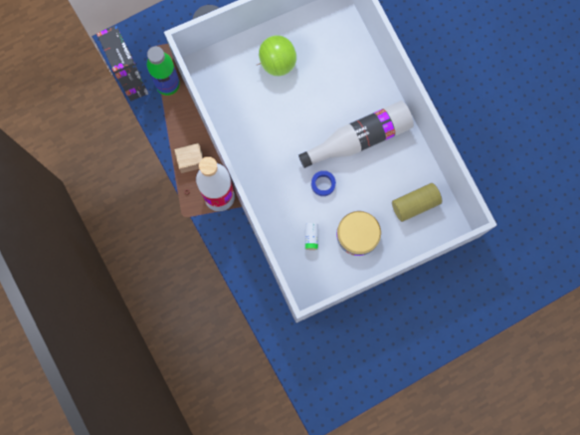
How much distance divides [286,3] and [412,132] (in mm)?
368

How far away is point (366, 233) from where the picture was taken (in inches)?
57.23

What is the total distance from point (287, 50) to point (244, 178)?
10.47 inches

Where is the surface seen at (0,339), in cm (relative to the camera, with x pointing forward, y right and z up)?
(214.9, -82.4, -34.9)

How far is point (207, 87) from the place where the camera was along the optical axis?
1547 millimetres

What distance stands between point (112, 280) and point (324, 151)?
0.960 meters

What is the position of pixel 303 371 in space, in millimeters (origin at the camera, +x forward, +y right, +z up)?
(1439, 27, -293)

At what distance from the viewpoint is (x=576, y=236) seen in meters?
1.495

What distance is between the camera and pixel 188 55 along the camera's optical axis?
5.121ft

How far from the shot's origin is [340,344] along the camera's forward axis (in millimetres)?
1449

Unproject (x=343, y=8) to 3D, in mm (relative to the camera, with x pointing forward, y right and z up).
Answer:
(1584, 113, 437)

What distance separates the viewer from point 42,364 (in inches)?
46.19

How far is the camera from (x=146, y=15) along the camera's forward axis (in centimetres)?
158.2

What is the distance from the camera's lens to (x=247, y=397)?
212.3 centimetres

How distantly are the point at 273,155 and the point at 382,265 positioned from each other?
308 mm

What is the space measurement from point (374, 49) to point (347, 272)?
0.468m

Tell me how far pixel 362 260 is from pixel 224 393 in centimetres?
83.2

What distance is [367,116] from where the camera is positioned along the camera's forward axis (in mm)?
1485
